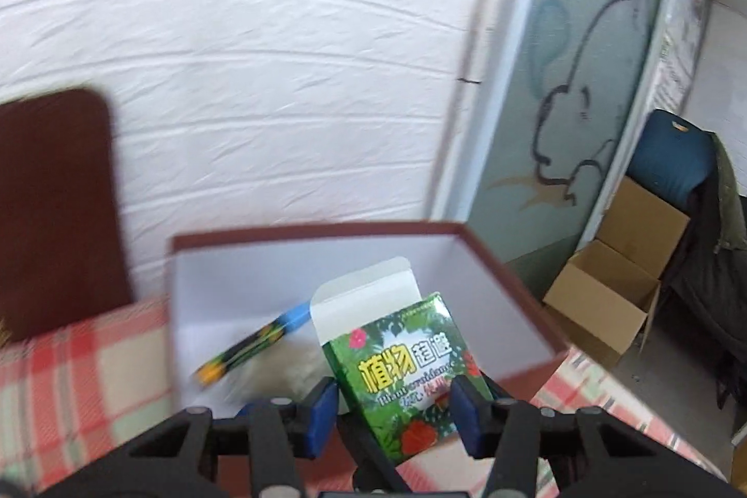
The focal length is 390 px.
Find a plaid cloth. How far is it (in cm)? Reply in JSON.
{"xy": [71, 394], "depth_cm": 24.4}
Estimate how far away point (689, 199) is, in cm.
106.1
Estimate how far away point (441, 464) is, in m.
0.300
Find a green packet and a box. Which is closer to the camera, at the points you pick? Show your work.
Green packet: at (396, 366), depth ≈ 14.7 cm
Box: at (602, 298), depth ≈ 103.3 cm
Comparison: 14.7 < 103.3
Closer: green packet
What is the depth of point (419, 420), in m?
0.143
